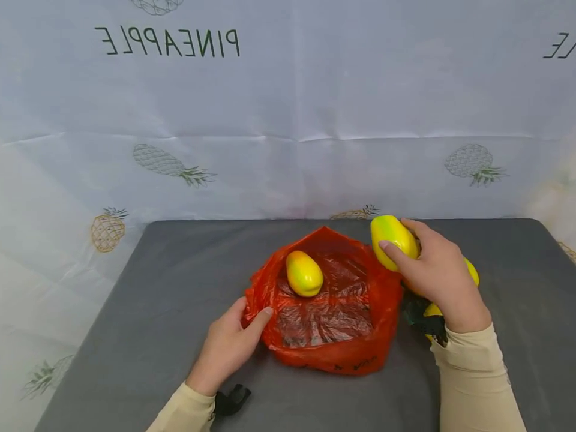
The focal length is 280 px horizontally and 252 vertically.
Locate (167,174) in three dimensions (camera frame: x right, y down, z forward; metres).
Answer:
(-0.251, -0.098, 0.602)

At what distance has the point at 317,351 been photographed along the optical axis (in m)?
0.417

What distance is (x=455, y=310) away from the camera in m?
0.314

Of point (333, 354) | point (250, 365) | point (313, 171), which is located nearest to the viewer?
point (333, 354)

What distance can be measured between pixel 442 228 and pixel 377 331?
0.349 metres

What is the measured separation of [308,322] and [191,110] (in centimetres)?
46.4

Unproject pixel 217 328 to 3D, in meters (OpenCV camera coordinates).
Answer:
(-0.104, 0.186, 0.423)

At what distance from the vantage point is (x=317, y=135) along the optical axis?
48.8cm

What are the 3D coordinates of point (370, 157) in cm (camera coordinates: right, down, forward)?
(16.5, -13.1, 54.1)

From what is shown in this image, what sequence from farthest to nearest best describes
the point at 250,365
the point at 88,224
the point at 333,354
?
the point at 88,224 > the point at 250,365 > the point at 333,354

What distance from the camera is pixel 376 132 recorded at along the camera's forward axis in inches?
19.20

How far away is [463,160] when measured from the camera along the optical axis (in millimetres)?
537

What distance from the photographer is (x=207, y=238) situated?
69.7 centimetres

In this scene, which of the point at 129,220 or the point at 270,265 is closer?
the point at 270,265

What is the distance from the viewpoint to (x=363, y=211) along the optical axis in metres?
0.679

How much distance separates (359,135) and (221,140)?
0.828ft

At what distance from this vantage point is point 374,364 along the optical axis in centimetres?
43.5

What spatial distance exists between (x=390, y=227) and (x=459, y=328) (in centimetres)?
18.4

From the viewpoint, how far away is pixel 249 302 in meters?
0.483

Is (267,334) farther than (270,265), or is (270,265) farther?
(270,265)

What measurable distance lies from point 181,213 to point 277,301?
0.356 metres

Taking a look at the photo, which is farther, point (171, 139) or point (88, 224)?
point (88, 224)

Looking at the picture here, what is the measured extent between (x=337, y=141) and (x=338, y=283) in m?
0.317
